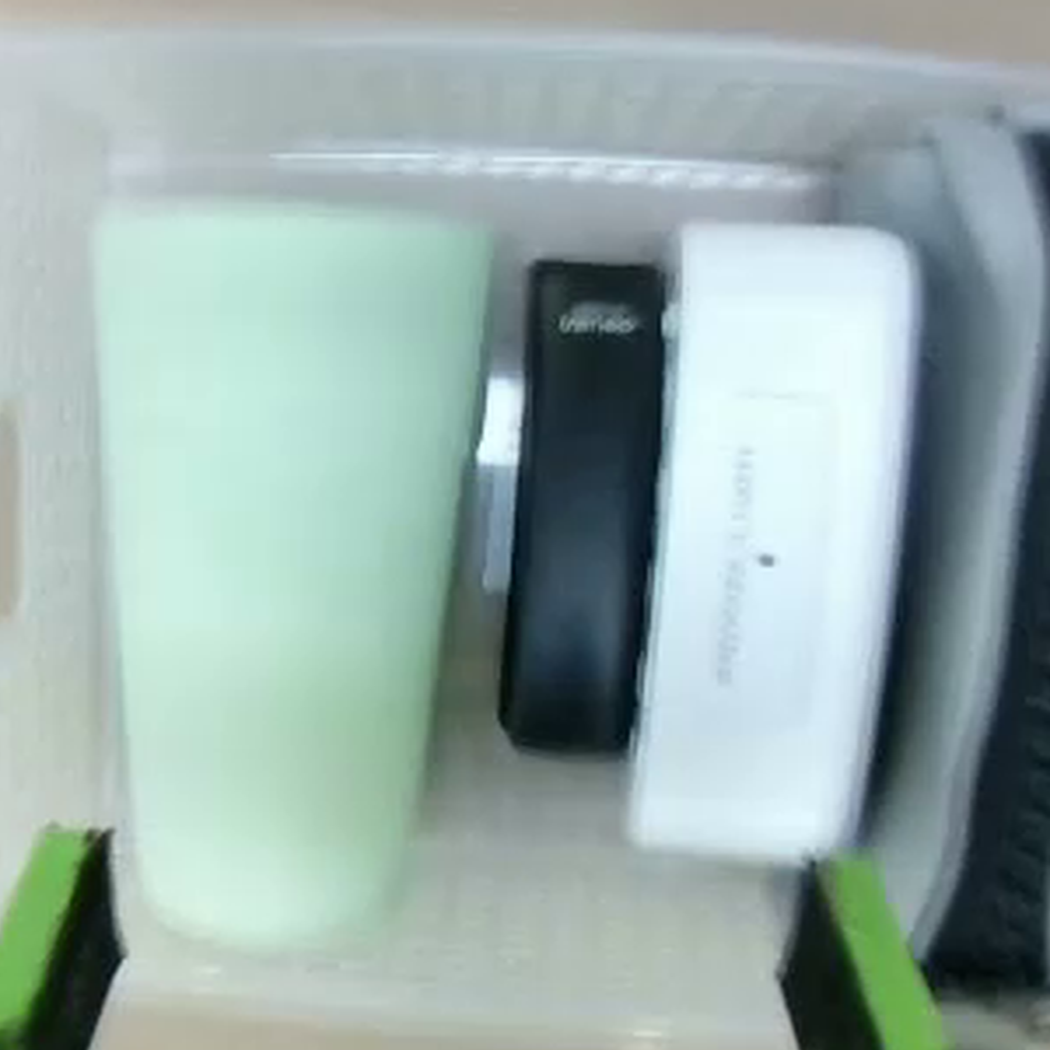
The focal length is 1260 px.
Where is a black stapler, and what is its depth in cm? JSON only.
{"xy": [582, 502], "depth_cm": 27.6}
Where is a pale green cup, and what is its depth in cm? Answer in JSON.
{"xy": [271, 554], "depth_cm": 26.0}
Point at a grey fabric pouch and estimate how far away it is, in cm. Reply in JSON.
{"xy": [985, 533], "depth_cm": 20.8}
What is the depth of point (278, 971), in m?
0.278
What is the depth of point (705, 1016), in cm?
26.2
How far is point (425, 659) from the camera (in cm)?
27.9
